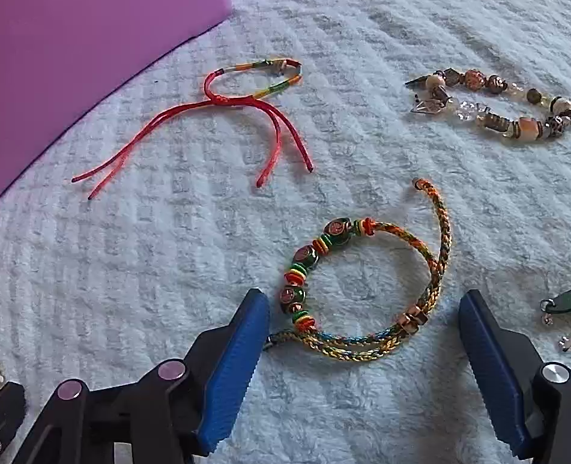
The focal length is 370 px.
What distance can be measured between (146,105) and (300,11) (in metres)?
0.133

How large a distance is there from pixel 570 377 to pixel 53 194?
247 millimetres

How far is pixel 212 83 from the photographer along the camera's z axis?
20.9cm

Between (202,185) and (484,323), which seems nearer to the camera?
(484,323)

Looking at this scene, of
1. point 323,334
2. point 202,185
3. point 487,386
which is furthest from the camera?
point 202,185

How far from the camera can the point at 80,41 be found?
192 millimetres

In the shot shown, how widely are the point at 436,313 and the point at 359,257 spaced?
0.033 metres

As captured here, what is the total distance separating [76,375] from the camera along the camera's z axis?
12.6 cm

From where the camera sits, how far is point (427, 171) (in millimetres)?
139

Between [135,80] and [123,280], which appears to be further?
[135,80]

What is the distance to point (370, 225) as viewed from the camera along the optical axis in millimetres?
127

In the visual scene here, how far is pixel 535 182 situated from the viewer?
12.4cm

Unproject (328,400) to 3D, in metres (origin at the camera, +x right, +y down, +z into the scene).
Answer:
(0.011, 0.051, 0.103)

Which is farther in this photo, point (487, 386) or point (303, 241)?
point (303, 241)

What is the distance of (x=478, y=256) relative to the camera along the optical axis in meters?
0.114

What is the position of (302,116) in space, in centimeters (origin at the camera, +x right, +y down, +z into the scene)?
(0.7, -5.6, 17.3)

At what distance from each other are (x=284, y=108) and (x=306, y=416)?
14.1cm

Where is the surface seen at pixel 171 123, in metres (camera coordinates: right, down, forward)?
(-0.066, -0.059, 0.196)

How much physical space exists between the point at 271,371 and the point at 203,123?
13.2 cm

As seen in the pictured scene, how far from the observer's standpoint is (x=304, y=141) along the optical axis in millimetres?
163

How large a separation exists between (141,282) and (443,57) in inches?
7.62

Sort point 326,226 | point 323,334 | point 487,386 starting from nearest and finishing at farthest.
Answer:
point 487,386 → point 323,334 → point 326,226

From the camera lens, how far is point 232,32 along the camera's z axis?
0.815 ft
